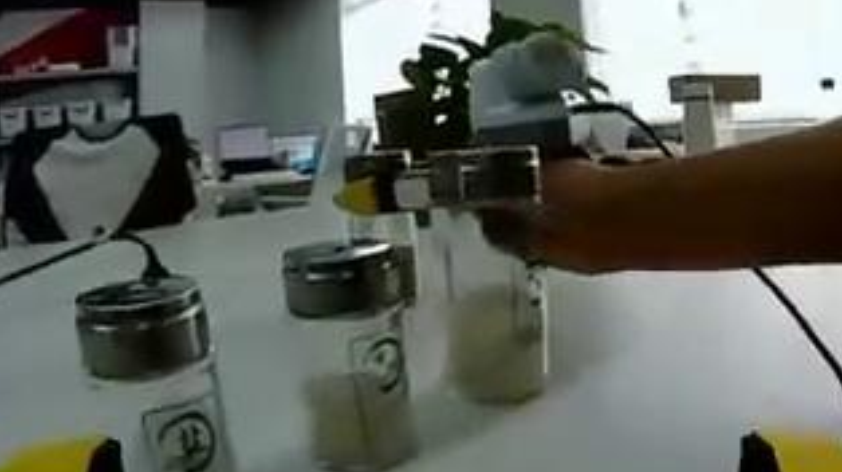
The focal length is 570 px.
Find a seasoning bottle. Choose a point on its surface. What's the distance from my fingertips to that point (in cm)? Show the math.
Where the fingertips would meet: at (426, 416), depth ≈ 12.4 cm
Seasoning bottle: at (344, 282), depth ≈ 20.1 cm
Ahead = object depth - fingertip depth = 20.1 - 12.4 = 7.7 cm
Right of the fingertips ≈ -3.1 cm
Down from the fingertips ≈ -2.0 cm
Straight-line distance = √(ahead² + right² + down²) = √(7.7² + (-3.1)² + (-2.0)²) = 8.5 cm
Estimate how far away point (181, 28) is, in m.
4.828
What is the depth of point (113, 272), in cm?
64.2
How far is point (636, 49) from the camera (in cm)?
250.4
